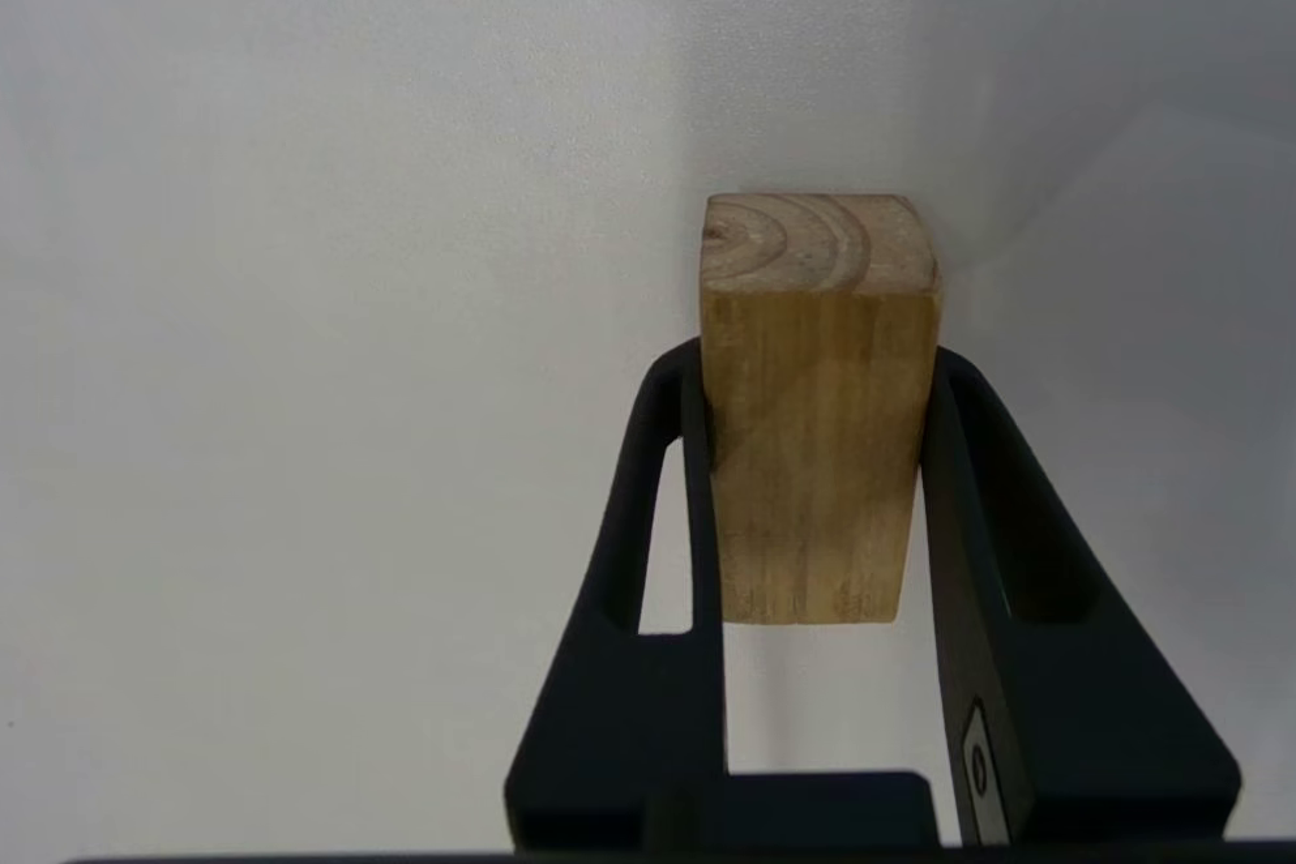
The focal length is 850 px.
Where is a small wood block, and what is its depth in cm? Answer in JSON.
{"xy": [817, 261], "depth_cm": 10.5}
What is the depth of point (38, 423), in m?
0.190
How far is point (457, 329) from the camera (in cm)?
15.4
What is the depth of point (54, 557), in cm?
21.4
